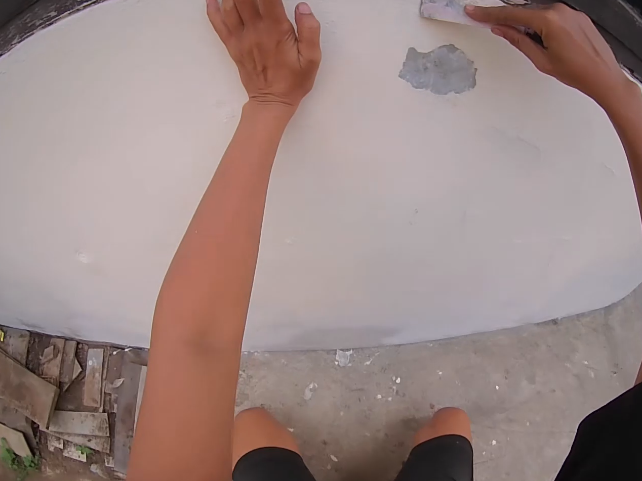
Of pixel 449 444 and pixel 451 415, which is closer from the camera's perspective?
pixel 449 444

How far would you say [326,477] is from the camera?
0.63 m

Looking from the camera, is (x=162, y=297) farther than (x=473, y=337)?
No

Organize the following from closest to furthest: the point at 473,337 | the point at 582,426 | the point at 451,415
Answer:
the point at 582,426 < the point at 451,415 < the point at 473,337

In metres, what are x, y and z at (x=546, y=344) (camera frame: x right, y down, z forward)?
(0.798, 0.361, 0.845)

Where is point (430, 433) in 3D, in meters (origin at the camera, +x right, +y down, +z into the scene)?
(0.246, 0.434, 0.574)

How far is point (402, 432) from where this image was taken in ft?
2.32

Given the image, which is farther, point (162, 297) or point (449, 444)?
point (449, 444)

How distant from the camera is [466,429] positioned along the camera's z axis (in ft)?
1.83

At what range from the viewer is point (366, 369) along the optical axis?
32.89 inches

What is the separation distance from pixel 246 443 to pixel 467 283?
1.945ft

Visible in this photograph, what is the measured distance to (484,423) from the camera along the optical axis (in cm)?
70.9

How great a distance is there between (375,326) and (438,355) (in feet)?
1.00

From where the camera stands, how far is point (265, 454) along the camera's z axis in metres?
0.52

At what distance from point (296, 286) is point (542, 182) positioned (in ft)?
1.57

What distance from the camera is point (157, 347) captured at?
0.19m

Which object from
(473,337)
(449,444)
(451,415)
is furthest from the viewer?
(473,337)

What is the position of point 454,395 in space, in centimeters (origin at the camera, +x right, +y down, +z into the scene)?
(39.7, 45.9, 78.0)

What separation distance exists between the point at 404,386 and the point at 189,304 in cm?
78.5

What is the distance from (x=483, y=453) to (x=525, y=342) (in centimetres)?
42.0

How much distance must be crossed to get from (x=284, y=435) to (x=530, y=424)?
763 mm

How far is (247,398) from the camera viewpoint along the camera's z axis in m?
0.77

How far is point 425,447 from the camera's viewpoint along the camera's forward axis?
1.778 ft
